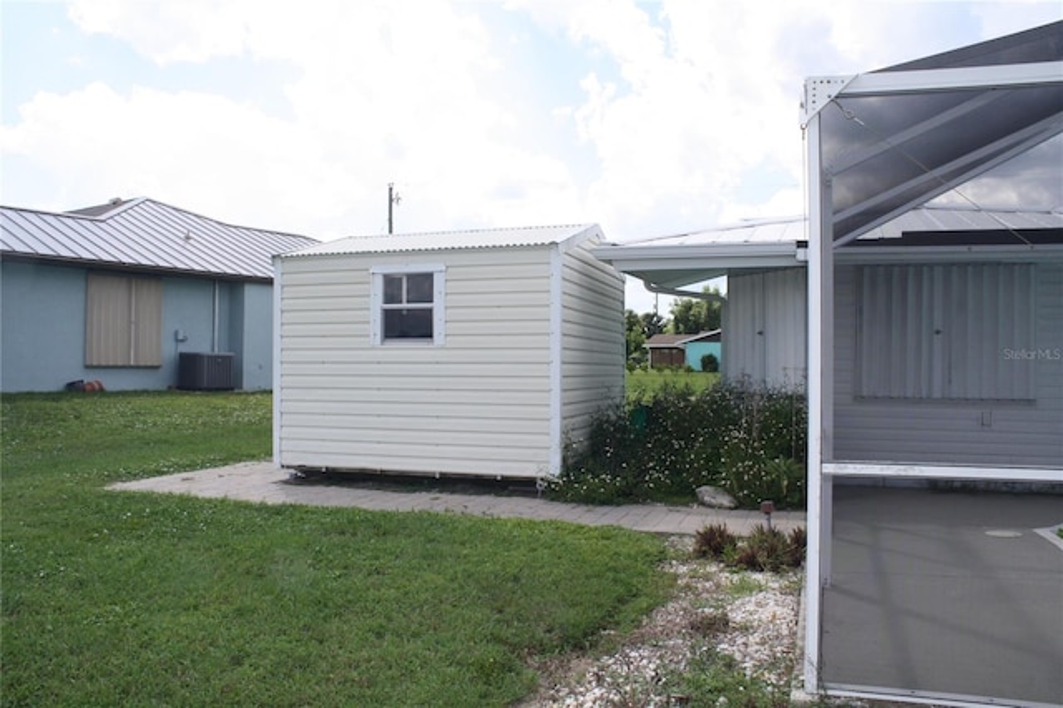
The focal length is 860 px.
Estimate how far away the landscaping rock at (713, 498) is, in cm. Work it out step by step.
Edge pixels: (695, 494), (737, 502)
Real span ≈ 38.3 cm
Span in the image = √((737 - 695)² + (502 - 494)²) = 43 px
Distance = focal length · real span / span in the image = 860 · 38.3 / 43 = 766.0 cm
